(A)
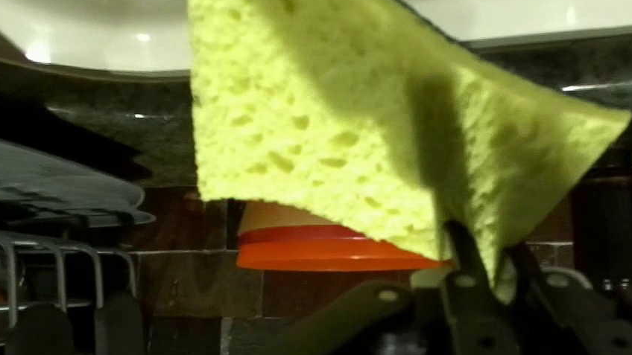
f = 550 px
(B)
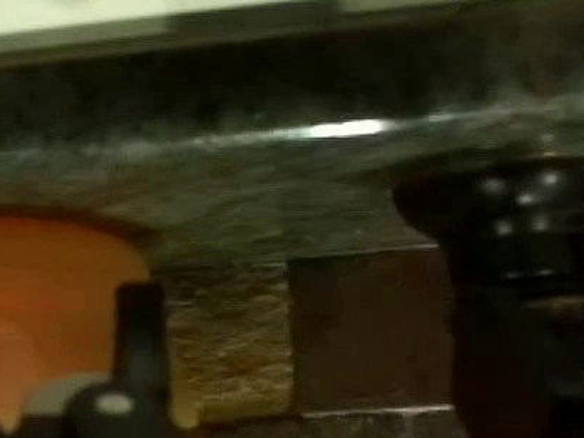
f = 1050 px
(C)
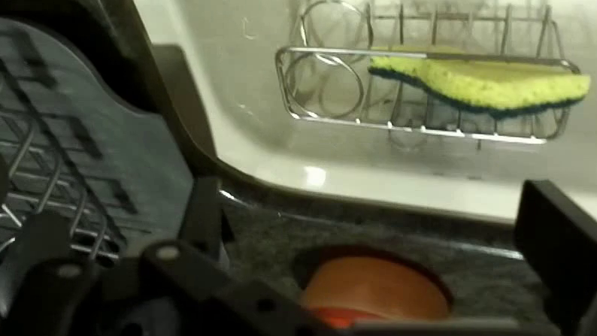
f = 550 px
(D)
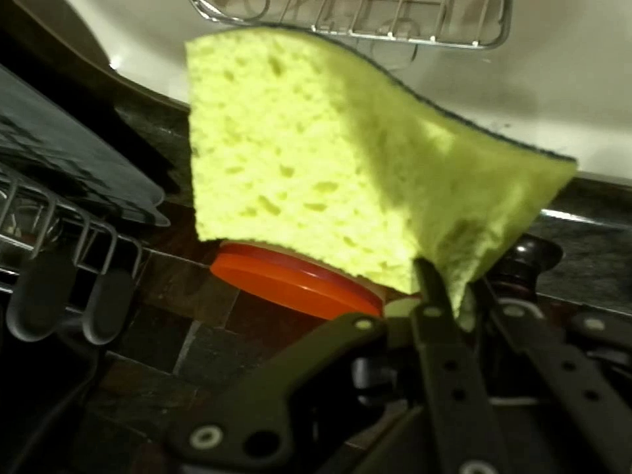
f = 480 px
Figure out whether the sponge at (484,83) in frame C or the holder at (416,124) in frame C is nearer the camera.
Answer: The sponge sits closer.
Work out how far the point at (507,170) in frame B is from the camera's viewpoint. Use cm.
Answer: I'd say 22.2 centimeters.
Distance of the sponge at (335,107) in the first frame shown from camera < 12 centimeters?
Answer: No
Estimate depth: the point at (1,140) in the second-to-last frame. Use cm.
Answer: Approximately 35.9 centimeters.
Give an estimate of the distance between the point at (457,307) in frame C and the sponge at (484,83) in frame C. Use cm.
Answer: Approximately 19.4 centimeters.
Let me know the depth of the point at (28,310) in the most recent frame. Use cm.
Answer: 32.1 centimeters from the camera.
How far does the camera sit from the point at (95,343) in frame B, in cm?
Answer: Roughly 22.7 centimeters from the viewpoint.
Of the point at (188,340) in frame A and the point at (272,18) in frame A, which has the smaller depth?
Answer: Pretty sure it's the point at (272,18) in frame A.
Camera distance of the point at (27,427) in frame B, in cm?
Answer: Looks like 12.6 centimeters.
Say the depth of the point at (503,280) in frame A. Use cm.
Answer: Maybe 14.2 centimeters.
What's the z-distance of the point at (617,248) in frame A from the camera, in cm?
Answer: The camera is 23.1 centimeters from the point at (617,248) in frame A.
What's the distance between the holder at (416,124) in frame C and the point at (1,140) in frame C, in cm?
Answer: 28.7 centimeters or so.
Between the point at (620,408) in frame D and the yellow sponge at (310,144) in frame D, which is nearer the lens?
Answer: The point at (620,408) in frame D is closer to the camera.
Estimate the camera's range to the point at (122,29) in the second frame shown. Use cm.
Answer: Roughly 18.9 centimeters from the viewpoint.
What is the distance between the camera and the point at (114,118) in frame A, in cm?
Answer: Looks like 27.5 centimeters.
